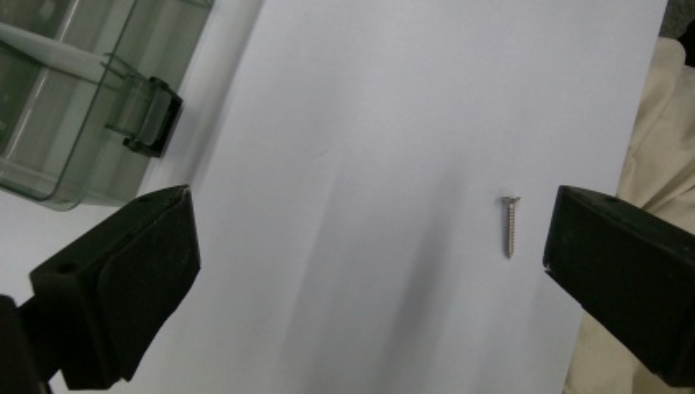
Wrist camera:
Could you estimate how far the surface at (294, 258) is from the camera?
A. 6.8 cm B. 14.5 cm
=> B
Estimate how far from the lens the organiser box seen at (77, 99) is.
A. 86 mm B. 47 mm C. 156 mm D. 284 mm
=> C
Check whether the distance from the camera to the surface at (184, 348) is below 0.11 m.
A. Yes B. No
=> B
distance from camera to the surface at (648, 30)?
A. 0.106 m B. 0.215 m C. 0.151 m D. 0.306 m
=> C
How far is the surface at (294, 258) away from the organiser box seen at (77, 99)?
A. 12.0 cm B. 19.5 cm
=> A
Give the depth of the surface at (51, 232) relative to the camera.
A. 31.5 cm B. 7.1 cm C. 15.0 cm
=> C
